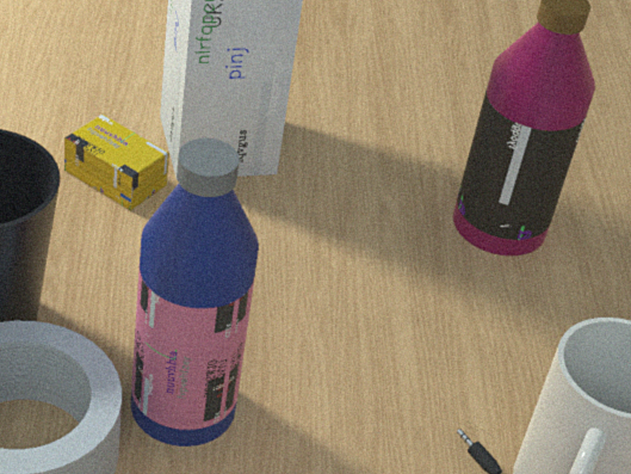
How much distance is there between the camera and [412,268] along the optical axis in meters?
0.894

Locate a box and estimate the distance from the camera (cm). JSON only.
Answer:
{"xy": [116, 161], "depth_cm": 88.7}

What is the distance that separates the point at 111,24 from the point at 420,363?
40.8 centimetres

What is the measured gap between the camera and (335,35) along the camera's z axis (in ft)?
3.586

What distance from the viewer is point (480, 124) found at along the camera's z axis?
87.9cm

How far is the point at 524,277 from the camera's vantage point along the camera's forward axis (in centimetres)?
90.2

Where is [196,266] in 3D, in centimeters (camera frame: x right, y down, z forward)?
(-5.9, 1.5, 66.8)

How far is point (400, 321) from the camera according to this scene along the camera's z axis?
0.854m

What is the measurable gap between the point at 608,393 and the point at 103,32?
0.504 meters

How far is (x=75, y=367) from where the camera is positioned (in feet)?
2.397

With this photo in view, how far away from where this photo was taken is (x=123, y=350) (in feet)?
2.634

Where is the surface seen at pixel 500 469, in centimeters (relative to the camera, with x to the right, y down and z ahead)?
(10.5, 13.2, 76.4)

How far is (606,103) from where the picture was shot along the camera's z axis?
3.511 ft

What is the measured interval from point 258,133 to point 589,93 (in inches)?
8.77

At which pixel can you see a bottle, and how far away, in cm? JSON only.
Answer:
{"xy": [193, 301], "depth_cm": 67.9}
